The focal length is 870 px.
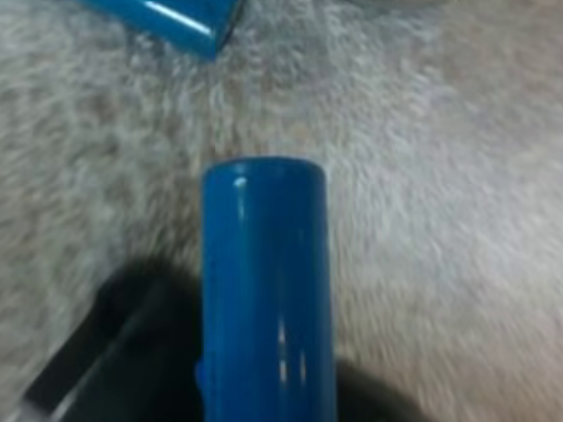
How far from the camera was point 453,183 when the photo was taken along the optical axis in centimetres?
16.3

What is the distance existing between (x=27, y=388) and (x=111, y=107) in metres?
0.058

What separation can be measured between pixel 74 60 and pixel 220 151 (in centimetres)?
3.2

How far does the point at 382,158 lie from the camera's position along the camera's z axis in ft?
0.538

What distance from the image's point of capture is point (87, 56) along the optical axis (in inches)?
6.38

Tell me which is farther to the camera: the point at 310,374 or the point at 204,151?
the point at 204,151

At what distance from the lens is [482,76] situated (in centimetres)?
16.2

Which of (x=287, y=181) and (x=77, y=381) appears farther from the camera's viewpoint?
(x=77, y=381)

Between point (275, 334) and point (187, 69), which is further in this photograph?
point (187, 69)

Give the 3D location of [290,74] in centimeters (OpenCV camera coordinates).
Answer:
(0.2, -2.5, 16.4)

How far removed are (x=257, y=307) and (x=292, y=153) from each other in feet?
0.261

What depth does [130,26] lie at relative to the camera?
0.537 feet

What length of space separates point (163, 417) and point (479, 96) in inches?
3.33

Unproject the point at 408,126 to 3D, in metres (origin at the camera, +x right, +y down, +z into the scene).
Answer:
(0.023, -0.016, 0.164)

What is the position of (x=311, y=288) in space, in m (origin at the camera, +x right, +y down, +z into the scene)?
(0.003, 0.008, 0.090)

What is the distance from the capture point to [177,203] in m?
0.164

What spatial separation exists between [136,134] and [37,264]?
0.031 metres

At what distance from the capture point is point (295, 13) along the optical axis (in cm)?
16.2

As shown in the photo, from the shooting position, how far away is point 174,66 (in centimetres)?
16.3

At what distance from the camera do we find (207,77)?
16.3cm
